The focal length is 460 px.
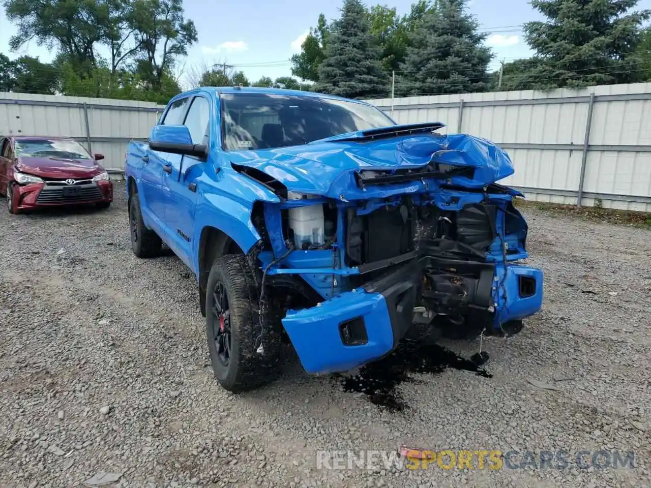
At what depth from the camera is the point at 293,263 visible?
2480 mm

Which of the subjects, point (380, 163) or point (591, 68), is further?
point (591, 68)

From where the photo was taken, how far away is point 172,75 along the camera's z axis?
31.1 metres

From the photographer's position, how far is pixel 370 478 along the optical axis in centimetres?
219

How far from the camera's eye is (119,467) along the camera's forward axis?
226 cm

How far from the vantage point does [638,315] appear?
13.6 ft

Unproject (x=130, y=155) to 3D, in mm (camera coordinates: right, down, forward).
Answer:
(-2493, -1137, 5844)

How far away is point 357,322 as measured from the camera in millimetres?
2303

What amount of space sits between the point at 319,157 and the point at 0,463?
2.24 m

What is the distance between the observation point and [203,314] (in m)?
3.62

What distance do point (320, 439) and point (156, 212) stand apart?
3.16 meters

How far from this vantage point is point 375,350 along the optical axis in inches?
91.5

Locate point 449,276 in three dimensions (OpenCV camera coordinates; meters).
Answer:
(0.75, 0.20, 2.74)

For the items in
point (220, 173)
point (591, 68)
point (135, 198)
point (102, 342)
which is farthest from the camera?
point (591, 68)

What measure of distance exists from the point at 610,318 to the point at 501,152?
2233 mm

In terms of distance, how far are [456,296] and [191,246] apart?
2.01 m

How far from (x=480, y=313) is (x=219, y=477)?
1700 mm

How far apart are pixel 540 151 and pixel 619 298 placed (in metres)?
6.30

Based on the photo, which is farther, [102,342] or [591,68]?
[591,68]

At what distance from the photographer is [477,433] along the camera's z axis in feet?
8.21

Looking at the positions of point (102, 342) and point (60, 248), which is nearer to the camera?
point (102, 342)

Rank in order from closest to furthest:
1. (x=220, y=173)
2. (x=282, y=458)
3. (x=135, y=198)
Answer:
1. (x=282, y=458)
2. (x=220, y=173)
3. (x=135, y=198)

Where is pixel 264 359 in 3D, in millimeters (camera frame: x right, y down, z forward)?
(-354, 675, 2658)
